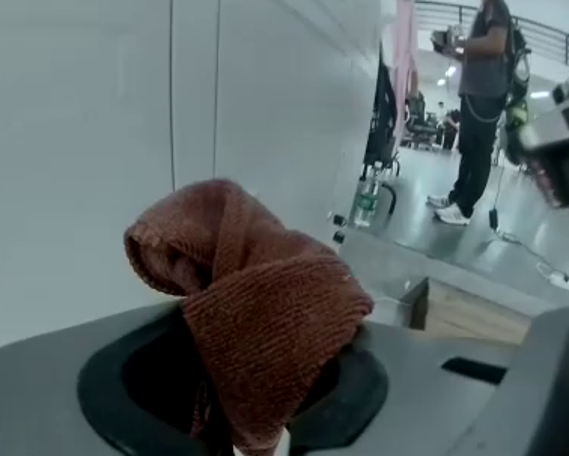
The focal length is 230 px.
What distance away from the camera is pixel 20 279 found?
0.054m

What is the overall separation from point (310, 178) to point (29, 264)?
286 mm

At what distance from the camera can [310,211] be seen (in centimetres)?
34.6

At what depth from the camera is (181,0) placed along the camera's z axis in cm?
6.4

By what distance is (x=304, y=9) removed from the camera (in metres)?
0.149

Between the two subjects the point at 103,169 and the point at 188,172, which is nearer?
the point at 103,169

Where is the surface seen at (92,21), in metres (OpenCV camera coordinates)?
(-0.063, -0.073, 0.040)

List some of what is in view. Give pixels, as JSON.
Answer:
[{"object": "rust-red cloth", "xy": [249, 280]}, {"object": "water bottle", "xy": [365, 203]}, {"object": "person", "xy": [482, 94]}]

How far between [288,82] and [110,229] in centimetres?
17.1

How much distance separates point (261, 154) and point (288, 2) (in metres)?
0.125

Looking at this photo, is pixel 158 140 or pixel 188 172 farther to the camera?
pixel 188 172

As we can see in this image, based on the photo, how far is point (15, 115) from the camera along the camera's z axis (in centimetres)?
3.4

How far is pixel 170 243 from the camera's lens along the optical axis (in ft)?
0.271

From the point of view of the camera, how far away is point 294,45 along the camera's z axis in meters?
0.155

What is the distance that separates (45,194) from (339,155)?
1.290 ft

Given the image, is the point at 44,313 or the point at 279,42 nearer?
the point at 44,313

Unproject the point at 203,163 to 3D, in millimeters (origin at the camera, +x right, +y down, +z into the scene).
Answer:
(-46, -38, 123)

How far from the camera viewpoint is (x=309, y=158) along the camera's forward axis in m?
0.265
